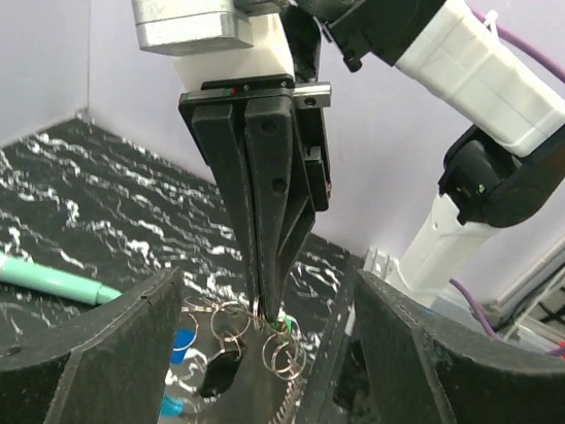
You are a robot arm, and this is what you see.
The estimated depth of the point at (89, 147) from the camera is 0.854 m.
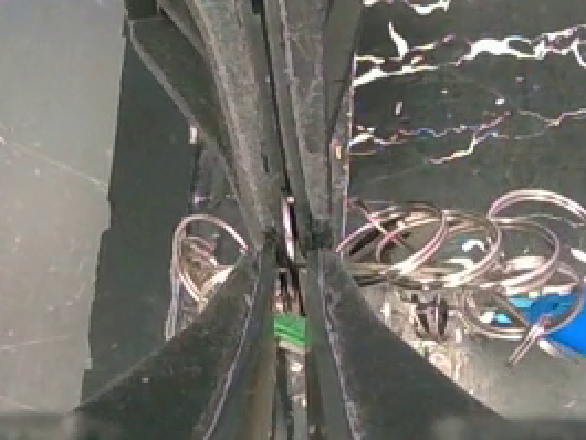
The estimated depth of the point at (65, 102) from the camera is 0.552 m.
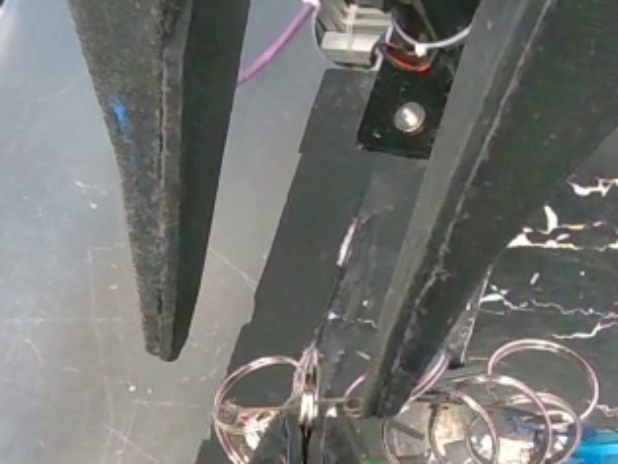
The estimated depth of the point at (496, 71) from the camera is 0.090 m.
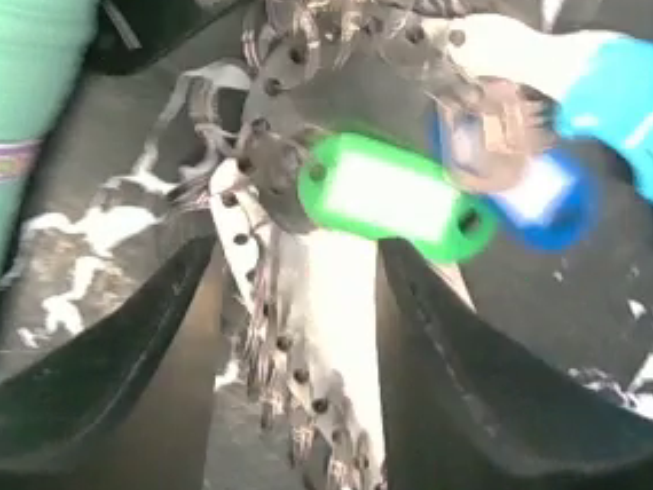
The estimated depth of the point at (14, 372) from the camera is 0.221 m.
